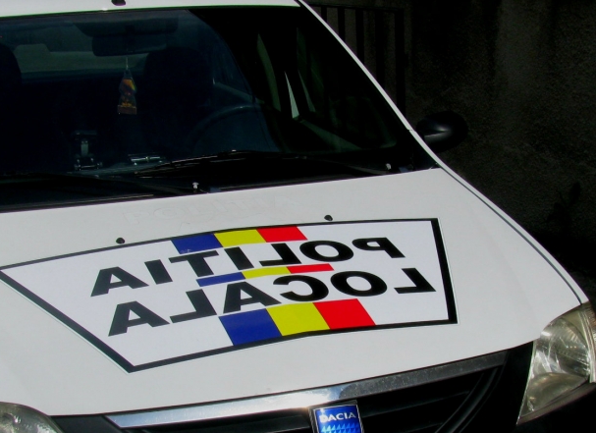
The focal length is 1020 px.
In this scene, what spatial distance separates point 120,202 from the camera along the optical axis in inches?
115

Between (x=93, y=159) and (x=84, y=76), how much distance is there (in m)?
0.41

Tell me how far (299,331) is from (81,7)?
1725 millimetres

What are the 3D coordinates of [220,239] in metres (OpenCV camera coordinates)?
(-0.21, 0.06, 2.71)

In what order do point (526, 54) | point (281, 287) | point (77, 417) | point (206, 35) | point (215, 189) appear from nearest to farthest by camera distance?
point (77, 417) < point (281, 287) < point (215, 189) < point (206, 35) < point (526, 54)

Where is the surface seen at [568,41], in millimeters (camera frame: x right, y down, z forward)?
(1498, -969, 5641)

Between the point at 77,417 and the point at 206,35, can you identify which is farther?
the point at 206,35

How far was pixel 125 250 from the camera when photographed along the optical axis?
2641mm

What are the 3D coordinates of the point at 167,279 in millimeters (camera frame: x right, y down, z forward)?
(-321, 155, 2516)

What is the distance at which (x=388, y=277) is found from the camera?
259cm

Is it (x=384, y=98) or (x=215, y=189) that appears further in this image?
(x=384, y=98)

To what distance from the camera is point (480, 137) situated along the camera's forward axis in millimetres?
6504

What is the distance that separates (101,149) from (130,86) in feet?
1.04

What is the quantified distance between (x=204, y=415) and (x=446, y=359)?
576 millimetres

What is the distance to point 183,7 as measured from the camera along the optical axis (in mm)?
3648

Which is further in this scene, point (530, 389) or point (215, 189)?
point (215, 189)

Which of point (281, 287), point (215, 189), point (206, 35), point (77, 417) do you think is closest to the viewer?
point (77, 417)

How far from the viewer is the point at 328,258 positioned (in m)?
2.65

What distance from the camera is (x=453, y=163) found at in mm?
6836

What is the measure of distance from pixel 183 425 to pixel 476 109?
15.5ft

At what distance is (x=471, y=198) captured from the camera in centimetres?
313

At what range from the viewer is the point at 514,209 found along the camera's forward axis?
6284 millimetres

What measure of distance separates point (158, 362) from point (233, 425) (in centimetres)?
22
